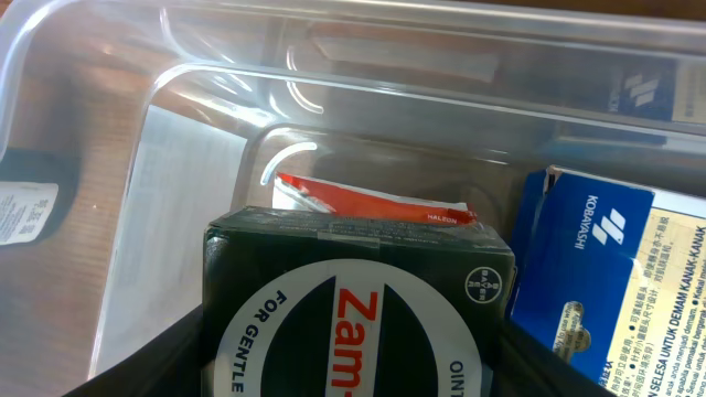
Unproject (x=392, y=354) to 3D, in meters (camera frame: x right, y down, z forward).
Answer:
(0.009, 0.032, 0.073)

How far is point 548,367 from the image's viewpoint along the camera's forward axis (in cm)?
6.1

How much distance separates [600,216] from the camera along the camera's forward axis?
0.355 ft

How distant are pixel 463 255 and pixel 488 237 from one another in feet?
0.044

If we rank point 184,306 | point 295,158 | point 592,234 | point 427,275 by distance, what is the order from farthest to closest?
point 295,158 > point 184,306 > point 592,234 > point 427,275

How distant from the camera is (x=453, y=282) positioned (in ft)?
0.234

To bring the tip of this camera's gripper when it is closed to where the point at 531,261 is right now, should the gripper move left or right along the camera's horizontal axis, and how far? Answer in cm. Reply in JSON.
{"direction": "right", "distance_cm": 5.8}

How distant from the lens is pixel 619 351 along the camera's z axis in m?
0.107

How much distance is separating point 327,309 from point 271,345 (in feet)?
0.045

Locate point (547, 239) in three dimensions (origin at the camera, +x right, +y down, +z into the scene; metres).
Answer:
(0.062, 0.013, 0.112)

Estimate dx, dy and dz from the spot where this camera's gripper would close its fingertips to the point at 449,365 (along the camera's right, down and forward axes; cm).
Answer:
(2.1, 0.0, -2.1)

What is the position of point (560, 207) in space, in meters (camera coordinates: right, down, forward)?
(0.066, 0.003, 0.111)

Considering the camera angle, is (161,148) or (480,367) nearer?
(480,367)

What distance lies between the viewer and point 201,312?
8.0cm

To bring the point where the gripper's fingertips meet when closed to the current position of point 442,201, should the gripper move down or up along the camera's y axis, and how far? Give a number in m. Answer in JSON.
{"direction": "up", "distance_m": 0.033}

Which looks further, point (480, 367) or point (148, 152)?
point (148, 152)

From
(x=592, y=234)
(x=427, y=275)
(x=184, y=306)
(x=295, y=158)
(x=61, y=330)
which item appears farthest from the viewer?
(x=61, y=330)

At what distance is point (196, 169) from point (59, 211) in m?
0.114

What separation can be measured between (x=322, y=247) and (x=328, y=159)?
0.092 metres

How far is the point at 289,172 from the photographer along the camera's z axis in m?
0.163

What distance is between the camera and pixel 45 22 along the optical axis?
71 mm

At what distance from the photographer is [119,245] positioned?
106 millimetres

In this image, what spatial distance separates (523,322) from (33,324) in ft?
0.794

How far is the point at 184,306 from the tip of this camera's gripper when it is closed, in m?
0.075

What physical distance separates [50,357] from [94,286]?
0.159 feet

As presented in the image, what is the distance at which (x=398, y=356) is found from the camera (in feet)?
0.239

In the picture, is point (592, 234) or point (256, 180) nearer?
point (592, 234)
